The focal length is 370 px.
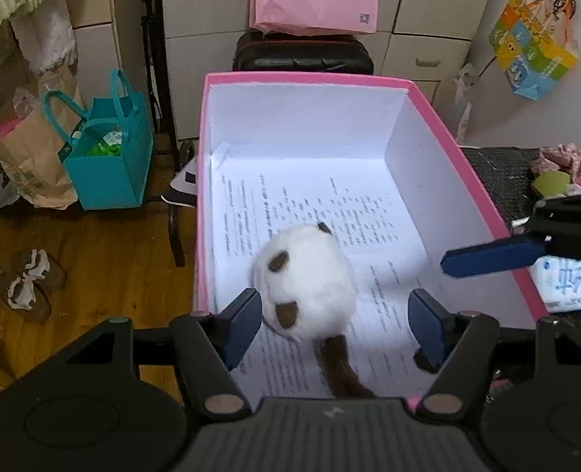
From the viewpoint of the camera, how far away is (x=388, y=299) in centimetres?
31.8

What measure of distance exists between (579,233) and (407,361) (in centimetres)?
18.1

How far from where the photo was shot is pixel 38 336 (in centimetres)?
89.5

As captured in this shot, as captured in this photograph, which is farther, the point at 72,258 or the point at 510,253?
the point at 72,258

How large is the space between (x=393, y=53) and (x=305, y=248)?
3.620 ft

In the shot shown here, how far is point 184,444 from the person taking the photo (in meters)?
0.050

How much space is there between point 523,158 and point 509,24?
2.195 ft

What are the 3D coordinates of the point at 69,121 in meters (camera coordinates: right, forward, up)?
(-0.640, 0.893, 0.308)

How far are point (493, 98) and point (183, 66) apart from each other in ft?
3.343

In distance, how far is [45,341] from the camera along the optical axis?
35.05 inches

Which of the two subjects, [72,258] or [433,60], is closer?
[72,258]

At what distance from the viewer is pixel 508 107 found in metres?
1.011

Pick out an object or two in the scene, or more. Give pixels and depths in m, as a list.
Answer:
- printed paper [326, 211]: 0.371 m
- white plush toy [304, 282]: 0.246 m
- tissue pack [564, 282]: 0.306 m

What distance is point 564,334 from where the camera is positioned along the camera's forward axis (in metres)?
0.075

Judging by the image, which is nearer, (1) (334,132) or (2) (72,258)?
(1) (334,132)

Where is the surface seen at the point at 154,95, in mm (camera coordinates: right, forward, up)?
(-496, 1202, 489)

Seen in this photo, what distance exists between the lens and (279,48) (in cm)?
84.9

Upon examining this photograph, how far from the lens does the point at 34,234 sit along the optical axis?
1.072 m
